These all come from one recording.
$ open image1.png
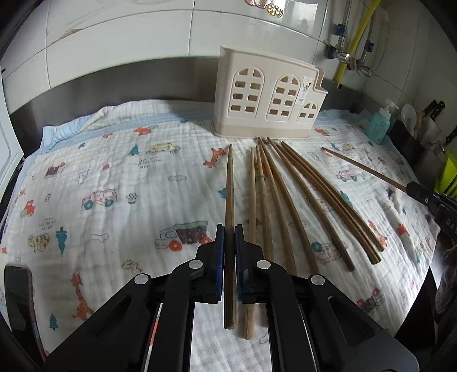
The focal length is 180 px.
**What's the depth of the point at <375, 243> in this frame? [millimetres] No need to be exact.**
174

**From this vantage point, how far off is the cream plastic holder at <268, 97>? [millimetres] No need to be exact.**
236

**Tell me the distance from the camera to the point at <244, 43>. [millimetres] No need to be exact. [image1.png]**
292

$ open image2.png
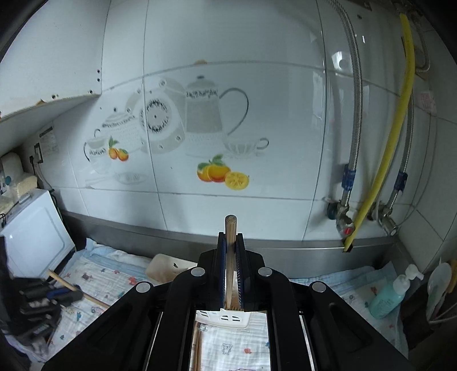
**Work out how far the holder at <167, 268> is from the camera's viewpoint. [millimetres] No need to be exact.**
312

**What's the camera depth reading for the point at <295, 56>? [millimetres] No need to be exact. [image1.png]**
344

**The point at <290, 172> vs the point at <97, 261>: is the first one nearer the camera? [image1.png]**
No

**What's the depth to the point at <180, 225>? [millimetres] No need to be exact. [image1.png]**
165

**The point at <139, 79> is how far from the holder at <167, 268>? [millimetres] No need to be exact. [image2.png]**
378

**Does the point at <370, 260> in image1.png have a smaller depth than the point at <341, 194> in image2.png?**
Yes

